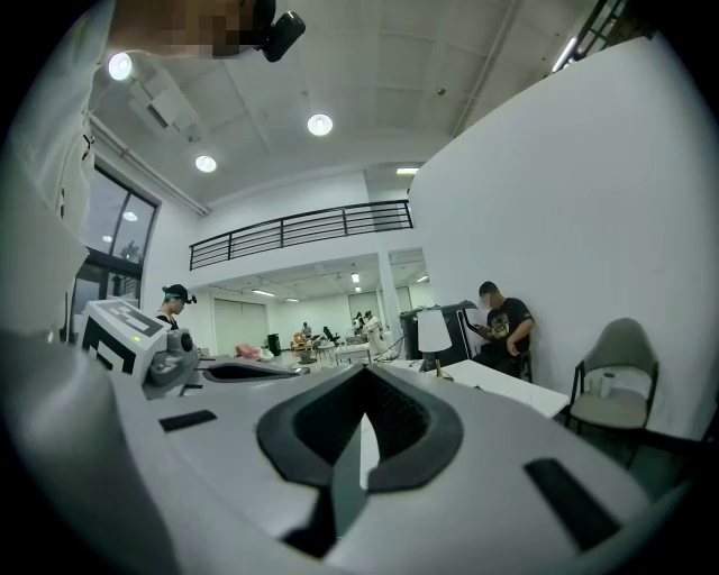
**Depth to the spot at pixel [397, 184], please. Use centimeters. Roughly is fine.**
Close to 558 cm.

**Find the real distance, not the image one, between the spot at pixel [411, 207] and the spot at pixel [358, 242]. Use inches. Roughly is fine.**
I'd say 60 in.

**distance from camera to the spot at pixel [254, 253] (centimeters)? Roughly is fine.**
It's roughly 369 cm from the lens.

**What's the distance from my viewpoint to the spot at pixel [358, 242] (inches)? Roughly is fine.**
That's 142 in.

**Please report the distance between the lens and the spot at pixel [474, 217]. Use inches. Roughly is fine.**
Depth: 69 in.

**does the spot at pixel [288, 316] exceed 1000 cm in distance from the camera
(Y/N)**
N.

